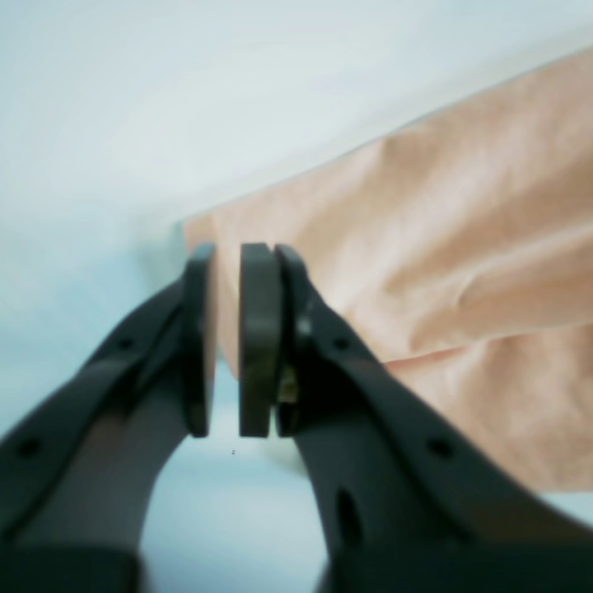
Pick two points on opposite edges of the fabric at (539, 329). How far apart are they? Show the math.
Real size ≈ 15.2 cm
Edges: (465, 101), (591, 489)
Size in pixels = √((591 - 465)² + (489 - 101)²) = 408 px
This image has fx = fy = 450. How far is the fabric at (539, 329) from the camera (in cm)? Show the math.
Depth = focal length × real size / size in pixels = 450 × 15.2 / 408 = 16.8 cm
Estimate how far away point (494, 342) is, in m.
0.17
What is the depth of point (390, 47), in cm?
16.0
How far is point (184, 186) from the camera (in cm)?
22.0
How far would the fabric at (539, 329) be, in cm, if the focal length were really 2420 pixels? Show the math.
Depth = focal length × real size / size in pixels = 2420 × 15.2 / 408 = 90.2 cm
